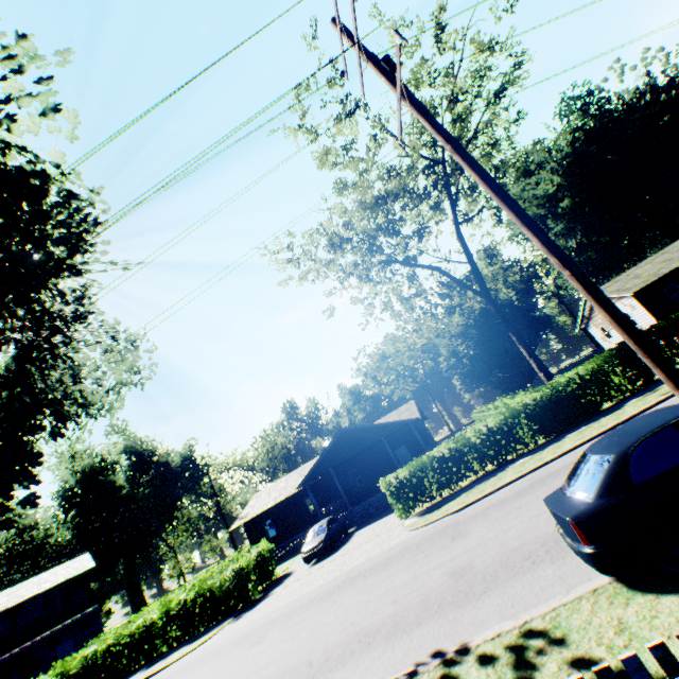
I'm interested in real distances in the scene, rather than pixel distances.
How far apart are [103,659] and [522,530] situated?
24665mm

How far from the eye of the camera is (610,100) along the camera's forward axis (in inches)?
1869

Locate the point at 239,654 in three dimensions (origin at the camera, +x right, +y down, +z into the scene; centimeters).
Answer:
(-346, 1085, 1171)

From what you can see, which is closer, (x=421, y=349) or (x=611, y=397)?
(x=611, y=397)

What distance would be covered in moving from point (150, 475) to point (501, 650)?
8756 cm

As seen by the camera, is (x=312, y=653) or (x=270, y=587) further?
(x=270, y=587)

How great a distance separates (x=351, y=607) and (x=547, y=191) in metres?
61.2

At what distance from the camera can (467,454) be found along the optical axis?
18344 millimetres

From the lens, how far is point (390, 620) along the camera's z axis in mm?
7945

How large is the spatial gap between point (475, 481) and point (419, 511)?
3.18m

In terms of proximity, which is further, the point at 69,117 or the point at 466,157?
the point at 69,117

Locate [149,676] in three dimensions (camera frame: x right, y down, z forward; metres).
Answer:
(-8.87, 15.69, 15.81)

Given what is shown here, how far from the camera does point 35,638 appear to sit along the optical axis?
27.3 metres

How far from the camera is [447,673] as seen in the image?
200 inches

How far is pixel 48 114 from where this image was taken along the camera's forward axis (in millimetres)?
6949

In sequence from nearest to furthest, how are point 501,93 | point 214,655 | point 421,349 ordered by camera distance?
1. point 214,655
2. point 501,93
3. point 421,349

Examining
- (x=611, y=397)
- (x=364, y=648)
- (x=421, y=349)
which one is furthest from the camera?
(x=421, y=349)

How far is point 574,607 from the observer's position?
4.92 metres

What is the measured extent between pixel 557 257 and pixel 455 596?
23.6 ft

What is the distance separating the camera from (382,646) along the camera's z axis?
7.05 meters

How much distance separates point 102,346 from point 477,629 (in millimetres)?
13459

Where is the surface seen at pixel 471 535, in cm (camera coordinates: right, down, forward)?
(399, 591, 1026)

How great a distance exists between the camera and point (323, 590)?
13422 millimetres
